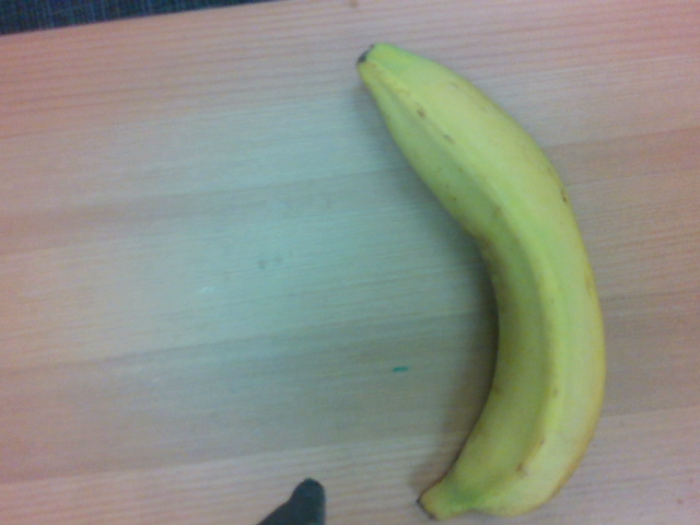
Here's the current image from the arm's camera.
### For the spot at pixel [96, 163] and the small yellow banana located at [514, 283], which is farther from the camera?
the spot at pixel [96, 163]

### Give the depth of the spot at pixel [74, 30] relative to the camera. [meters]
roughly 0.255 m

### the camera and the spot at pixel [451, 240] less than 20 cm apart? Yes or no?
no

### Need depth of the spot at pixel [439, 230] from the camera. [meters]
roughly 0.251 m

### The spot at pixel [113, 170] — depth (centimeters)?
roughly 25.4 cm

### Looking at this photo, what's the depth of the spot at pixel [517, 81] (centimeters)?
roughly 25.1 cm

